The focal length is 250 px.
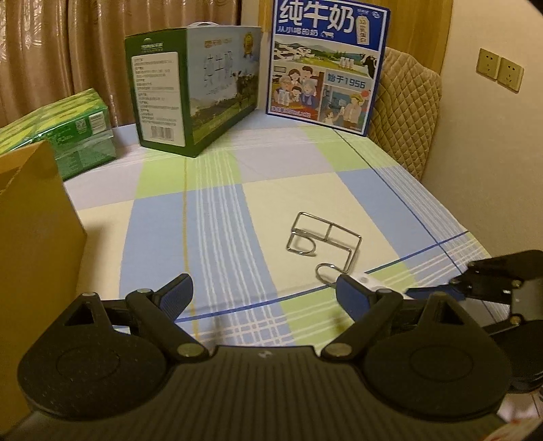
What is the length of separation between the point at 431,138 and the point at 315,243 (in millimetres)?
724

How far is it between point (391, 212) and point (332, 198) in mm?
84

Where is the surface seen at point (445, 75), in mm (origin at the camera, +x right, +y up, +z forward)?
(622, 488, 611)

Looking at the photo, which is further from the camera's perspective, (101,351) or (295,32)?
(295,32)

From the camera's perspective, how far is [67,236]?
19.7 centimetres

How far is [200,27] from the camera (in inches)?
10.59

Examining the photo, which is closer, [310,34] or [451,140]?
[310,34]

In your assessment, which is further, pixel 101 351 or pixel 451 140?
pixel 451 140

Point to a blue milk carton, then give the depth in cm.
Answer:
(326,64), 42.2 cm

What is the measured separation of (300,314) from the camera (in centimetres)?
20.4

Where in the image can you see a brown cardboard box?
(31, 244)

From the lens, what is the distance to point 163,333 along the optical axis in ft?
0.219

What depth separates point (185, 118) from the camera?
0.337 metres

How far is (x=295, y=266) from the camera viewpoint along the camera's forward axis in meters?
0.243

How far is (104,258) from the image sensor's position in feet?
0.748

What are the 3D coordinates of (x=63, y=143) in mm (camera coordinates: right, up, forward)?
(-308, 111, 284)

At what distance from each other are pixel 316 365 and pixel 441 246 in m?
0.305

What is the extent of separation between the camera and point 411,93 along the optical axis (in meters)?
0.577

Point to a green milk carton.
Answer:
(190, 88)

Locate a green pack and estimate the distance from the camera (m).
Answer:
(68, 132), 0.282 m

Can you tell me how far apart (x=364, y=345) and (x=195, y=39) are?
0.366m
